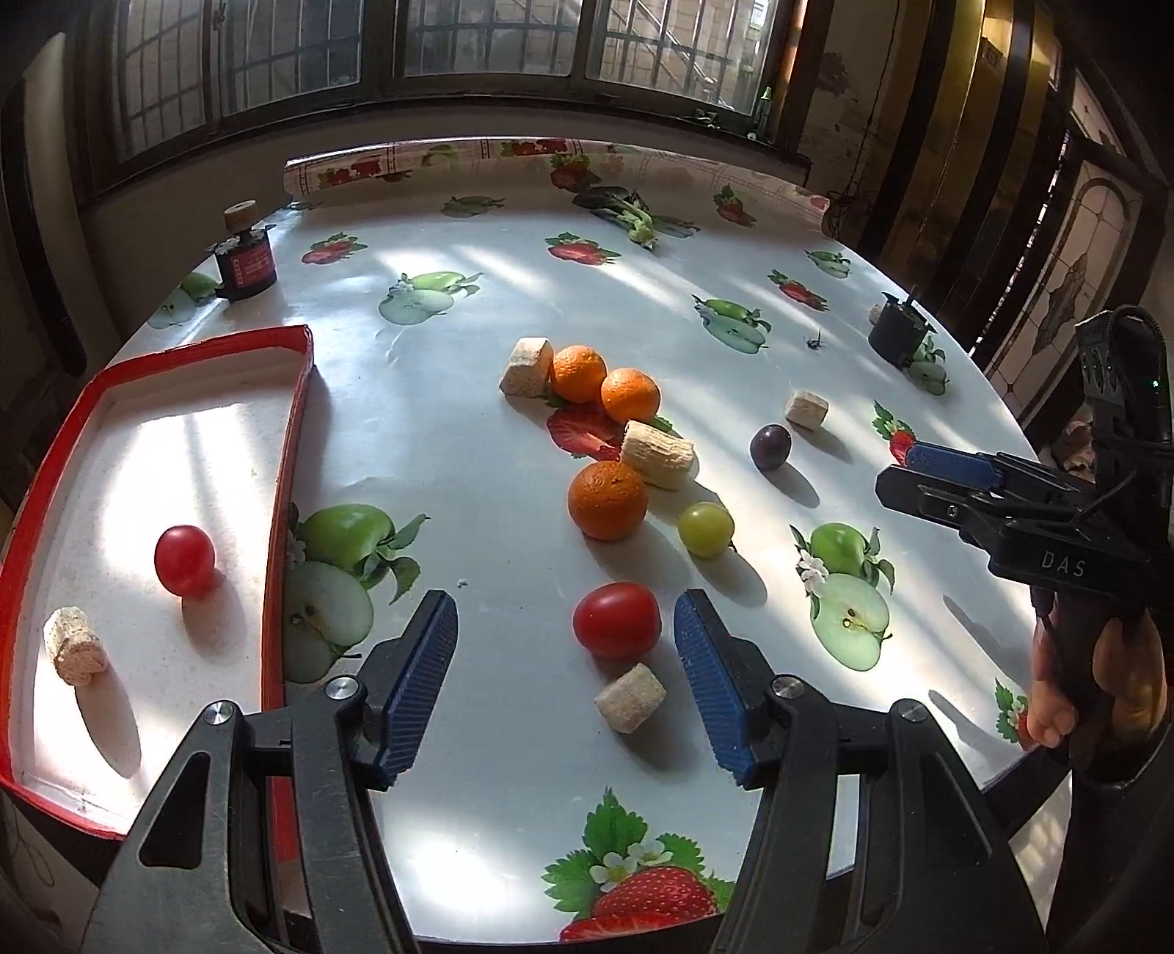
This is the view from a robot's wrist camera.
Prompt: With x counting up from the image's left edge, would assigning the cork lid's x to the banana chunk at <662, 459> by mistake give an x that is too small or too large?
Options: too large | too small
Response: too small

Prompt: Suppose a detector swapped the horizontal pixel positions of the small round red cherry tomato at <617, 617> and the cork lid, with x growing rightward. Would the x-value it gives the cork lid be too small or too large?
Options: too small | too large
Response: too large

Prompt: If they were matching objects, which would take up fewer pixels in this wrist-camera shot, the cork lid or the small round red cherry tomato at <617, 617>?
Options: the small round red cherry tomato | the cork lid
Response: the cork lid

Prompt: In a nearest-first ordering of the small round red cherry tomato at <617, 617> and the cork lid by distance from the camera, would placing the cork lid second be wrong or correct?
Options: wrong | correct
Response: correct

